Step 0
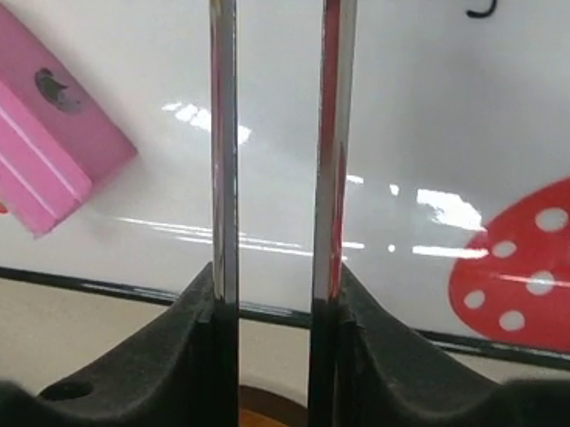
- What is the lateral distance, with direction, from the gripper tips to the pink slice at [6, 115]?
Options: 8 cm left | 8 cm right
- 8 cm left
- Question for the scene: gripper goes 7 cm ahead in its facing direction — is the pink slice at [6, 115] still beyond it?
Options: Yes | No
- No
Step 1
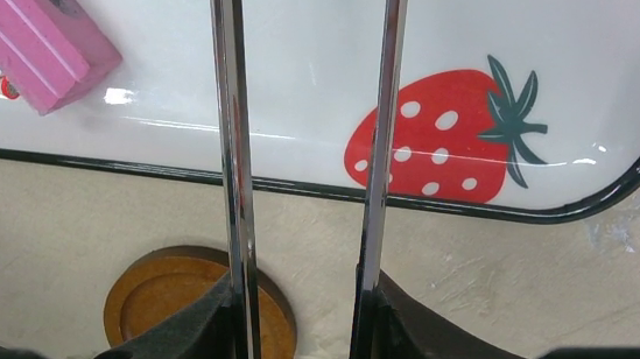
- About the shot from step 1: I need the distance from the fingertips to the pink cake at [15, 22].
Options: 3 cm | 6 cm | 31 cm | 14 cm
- 14 cm
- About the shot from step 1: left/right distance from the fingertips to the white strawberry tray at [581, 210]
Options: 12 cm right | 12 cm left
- 12 cm right
